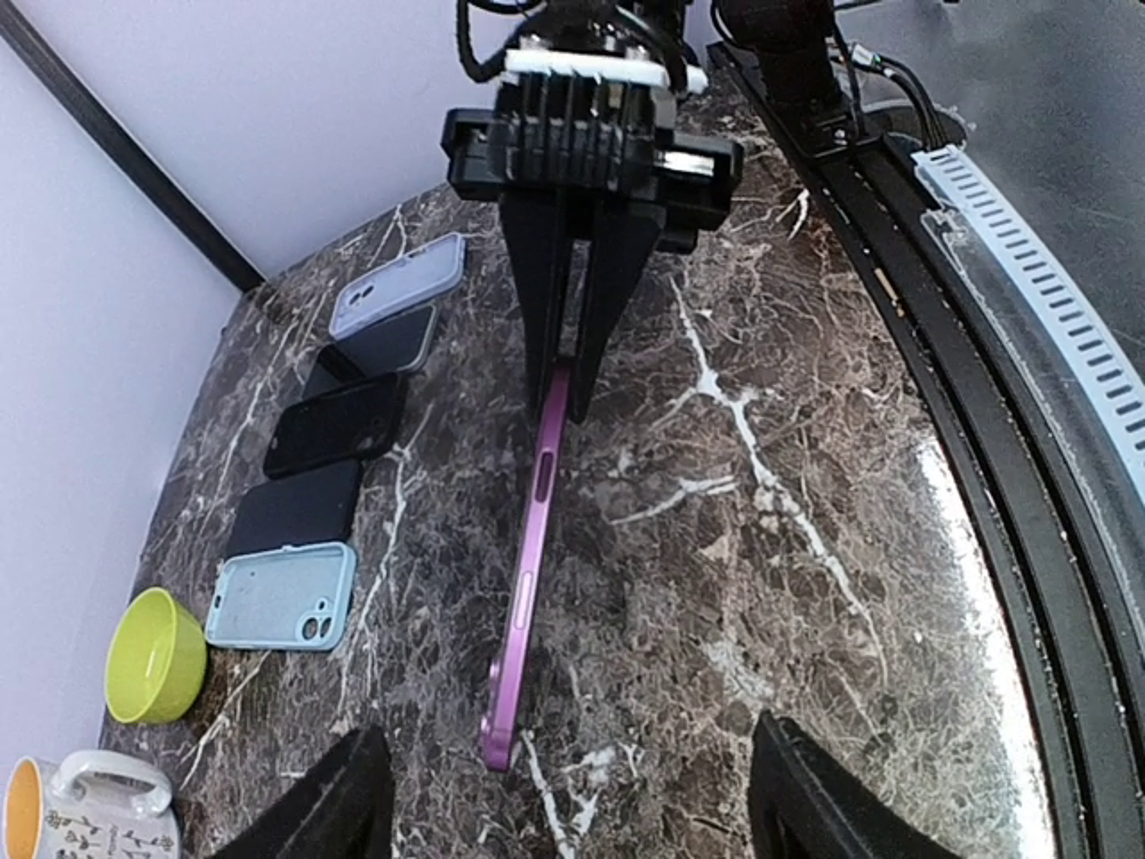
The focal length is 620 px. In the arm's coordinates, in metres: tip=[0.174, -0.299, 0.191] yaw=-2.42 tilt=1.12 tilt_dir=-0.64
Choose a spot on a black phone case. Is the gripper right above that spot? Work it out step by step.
Black phone case: pixel (305, 509)
Where the gripper would land: (745, 793)
Offset right in the picture ≈ -0.294 m
Offset up in the picture ≈ 0.211 m
Picture right, in the arm's axes = (cos(yaw), sin(yaw)) = (cos(-2.42), sin(-2.42)) = (-0.751, -0.661)
Picture up, in the arm's axes = (-sin(yaw), cos(yaw)) = (0.661, -0.751)
Move = offset right · picture right + offset up · picture up = -0.294 · (-0.751, -0.661) + 0.211 · (0.661, -0.751) = (0.360, 0.036) m
Goal = tip + move = (0.174, -0.299) + (0.360, 0.036) = (0.534, -0.263) m
Length of the move = √(0.360² + 0.036²) = 0.362 m
Lined up (within 0.02 m)? 0.362 ≥ 0.02, so no
